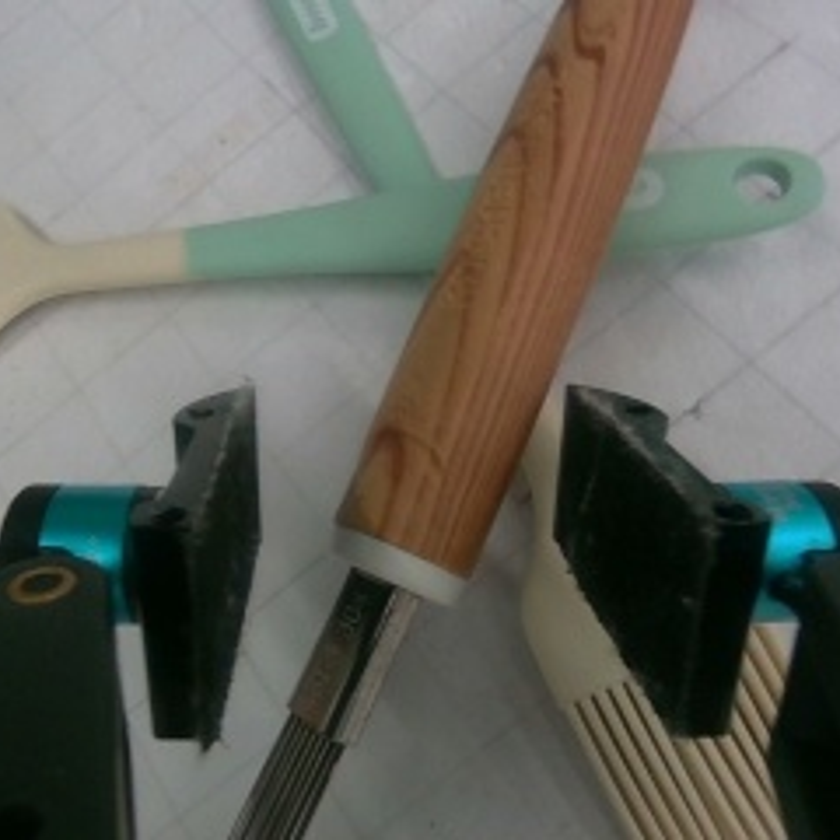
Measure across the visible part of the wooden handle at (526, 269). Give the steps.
Actual size ≈ 1.8 cm
Edge pixels: (456, 240), (582, 293)
Apparent size = √((582 − 456)² + (293 − 240)²) = 137 px
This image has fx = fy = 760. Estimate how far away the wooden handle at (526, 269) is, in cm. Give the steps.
Distance = focal length × actual size ÷ apparent size = 760 × 1.8 ÷ 137 = 10.0 cm
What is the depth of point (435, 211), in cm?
12.8
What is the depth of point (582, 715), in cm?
10.8
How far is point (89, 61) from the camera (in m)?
0.180
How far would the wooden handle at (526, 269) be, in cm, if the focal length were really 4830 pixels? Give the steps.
Distance = focal length × actual size ÷ apparent size = 4830 × 1.8 ÷ 137 = 63.5 cm
